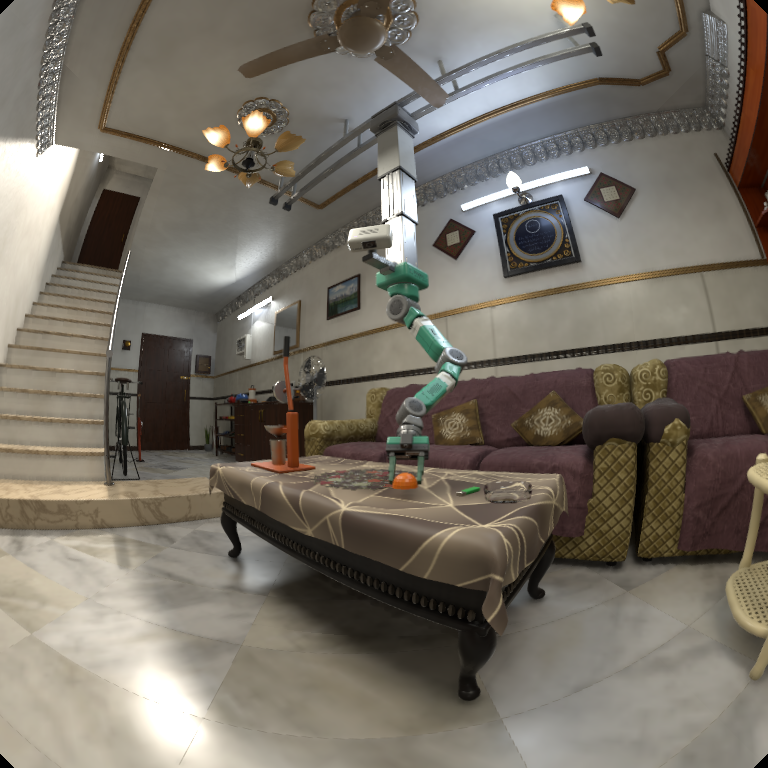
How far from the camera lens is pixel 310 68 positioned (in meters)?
1.24

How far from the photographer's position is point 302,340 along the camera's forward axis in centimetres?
364.1

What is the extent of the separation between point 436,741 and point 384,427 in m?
2.02

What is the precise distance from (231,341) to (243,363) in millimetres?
759

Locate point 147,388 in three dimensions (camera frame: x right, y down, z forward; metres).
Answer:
(-4.179, 0.080, 4.612)

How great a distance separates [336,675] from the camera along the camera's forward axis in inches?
21.09

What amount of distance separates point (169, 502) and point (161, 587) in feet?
2.64

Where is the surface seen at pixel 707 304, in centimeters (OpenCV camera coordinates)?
(189.0, -46.4, 115.0)

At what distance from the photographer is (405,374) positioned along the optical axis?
2.61 meters

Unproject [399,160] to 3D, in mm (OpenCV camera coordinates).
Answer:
(79, -1146, 1371)

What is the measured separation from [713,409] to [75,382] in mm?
4307

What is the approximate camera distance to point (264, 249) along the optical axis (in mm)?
3550

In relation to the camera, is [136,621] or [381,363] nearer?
[136,621]

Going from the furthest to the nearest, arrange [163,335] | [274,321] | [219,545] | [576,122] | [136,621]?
[163,335], [274,321], [576,122], [219,545], [136,621]

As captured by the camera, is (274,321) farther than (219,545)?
Yes

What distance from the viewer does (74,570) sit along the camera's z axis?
675 mm

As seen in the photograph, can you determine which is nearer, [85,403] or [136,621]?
[136,621]

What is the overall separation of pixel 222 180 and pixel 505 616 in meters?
3.25

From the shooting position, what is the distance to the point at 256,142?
1537mm

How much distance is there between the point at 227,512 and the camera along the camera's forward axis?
115.0 centimetres

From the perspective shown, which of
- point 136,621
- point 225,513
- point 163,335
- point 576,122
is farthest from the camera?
point 163,335

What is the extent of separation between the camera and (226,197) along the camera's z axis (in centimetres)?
244.8

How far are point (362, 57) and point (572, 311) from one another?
2.06m
